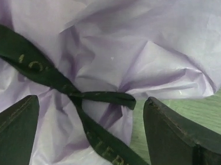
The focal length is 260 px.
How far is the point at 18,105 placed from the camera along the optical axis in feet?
0.402

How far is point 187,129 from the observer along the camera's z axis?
96 mm

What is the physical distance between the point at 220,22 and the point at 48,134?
13.6 centimetres

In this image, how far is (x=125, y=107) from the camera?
0.609 ft

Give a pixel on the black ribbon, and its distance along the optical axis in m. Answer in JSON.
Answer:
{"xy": [23, 58], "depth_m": 0.159}

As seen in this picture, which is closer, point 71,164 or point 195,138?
point 195,138

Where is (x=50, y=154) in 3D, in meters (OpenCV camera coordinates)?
(-0.042, 0.050, 0.178)

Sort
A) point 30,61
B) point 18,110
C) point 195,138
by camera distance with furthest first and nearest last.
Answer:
point 30,61, point 18,110, point 195,138

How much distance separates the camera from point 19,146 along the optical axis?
0.360 ft

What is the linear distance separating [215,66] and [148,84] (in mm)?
46

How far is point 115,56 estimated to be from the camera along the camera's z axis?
182 millimetres

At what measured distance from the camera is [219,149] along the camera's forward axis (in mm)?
73

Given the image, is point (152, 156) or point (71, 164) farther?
point (71, 164)

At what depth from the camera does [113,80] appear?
18.5 centimetres

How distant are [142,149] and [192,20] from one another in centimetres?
12.2

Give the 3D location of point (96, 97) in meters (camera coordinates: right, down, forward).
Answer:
(-0.010, 0.010, 0.177)

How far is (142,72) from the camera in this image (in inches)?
7.20

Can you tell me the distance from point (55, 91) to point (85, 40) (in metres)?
0.042
